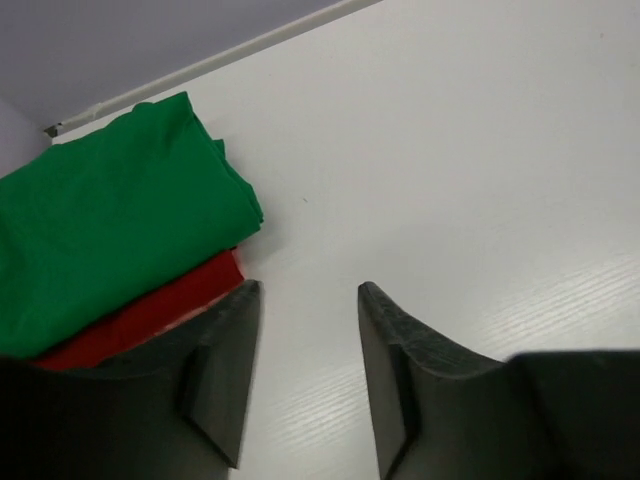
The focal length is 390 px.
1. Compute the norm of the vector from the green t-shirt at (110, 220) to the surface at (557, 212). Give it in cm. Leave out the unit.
39.4
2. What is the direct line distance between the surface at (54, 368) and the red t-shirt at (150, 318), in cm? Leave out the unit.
8.8
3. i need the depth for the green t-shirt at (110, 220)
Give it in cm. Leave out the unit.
33.7
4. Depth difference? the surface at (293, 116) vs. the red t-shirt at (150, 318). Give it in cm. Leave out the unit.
13.9
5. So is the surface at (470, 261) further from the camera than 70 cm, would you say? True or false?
False
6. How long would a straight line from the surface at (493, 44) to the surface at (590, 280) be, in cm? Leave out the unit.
28.9
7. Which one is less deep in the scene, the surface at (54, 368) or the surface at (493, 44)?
surface at (54, 368)
